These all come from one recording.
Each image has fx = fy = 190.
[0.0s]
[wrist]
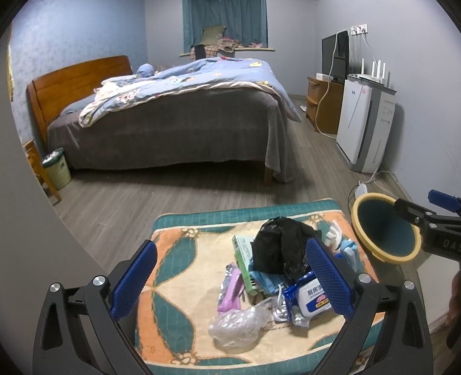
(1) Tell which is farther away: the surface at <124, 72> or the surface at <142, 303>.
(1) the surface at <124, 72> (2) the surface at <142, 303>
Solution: (1)
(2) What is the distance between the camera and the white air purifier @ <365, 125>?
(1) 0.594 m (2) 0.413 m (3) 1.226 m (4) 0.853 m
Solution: (4)
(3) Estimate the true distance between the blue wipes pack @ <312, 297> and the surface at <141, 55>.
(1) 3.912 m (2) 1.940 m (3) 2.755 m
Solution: (1)
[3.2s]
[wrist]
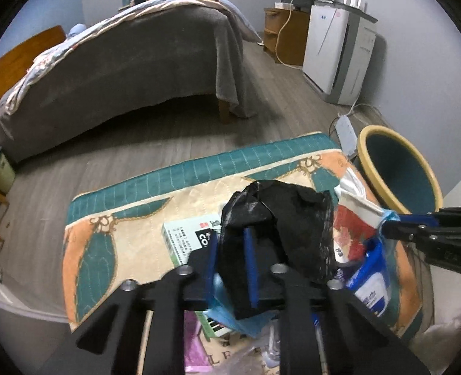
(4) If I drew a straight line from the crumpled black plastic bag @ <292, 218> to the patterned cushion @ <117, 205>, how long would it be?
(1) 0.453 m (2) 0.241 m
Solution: (2)
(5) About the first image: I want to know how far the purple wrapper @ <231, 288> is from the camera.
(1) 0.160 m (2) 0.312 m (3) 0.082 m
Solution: (2)
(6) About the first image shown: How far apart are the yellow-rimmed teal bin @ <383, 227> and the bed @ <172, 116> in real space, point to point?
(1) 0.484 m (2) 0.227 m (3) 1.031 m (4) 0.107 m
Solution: (3)
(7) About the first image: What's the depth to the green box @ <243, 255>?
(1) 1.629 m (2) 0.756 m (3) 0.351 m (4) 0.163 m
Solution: (3)
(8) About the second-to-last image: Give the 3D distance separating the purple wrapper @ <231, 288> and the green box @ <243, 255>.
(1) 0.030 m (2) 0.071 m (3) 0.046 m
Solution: (2)
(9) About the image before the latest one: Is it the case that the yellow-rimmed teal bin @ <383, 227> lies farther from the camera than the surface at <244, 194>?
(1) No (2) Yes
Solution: (1)
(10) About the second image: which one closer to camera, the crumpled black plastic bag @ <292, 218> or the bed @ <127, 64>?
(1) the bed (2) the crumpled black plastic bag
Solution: (2)
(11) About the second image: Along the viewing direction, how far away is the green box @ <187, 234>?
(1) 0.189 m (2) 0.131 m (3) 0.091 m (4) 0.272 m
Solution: (1)
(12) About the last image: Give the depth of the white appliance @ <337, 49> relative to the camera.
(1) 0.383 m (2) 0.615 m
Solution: (2)
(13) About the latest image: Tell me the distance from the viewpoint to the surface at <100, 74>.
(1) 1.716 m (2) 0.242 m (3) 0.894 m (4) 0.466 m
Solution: (4)
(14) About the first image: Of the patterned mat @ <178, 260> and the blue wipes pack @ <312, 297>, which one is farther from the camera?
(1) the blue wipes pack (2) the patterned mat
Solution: (2)
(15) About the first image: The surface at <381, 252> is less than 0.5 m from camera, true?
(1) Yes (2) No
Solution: (1)
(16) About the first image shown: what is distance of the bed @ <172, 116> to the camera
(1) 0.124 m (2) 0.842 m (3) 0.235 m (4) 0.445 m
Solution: (2)
